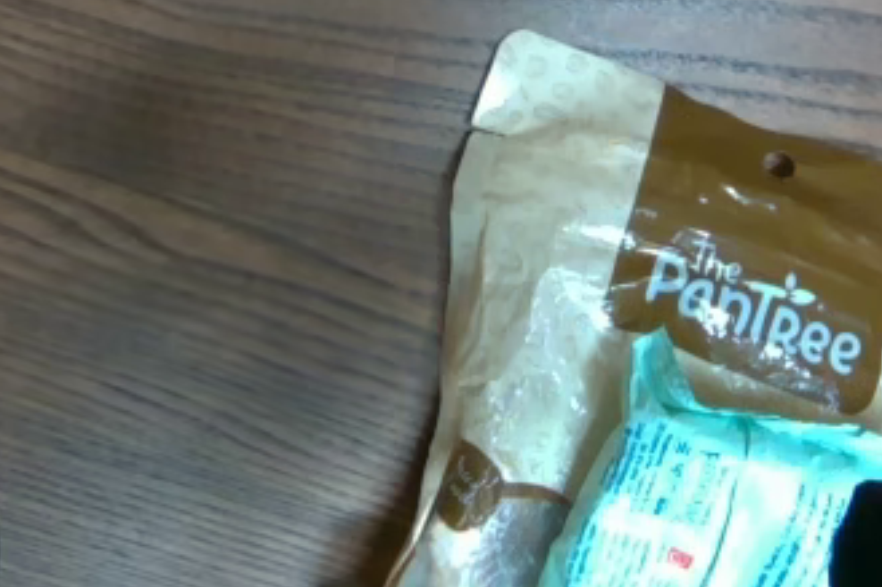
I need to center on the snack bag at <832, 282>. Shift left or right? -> right
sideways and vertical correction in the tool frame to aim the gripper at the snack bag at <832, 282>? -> 4.1 in to the right and 1.3 in down
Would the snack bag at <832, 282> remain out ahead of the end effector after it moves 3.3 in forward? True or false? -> true
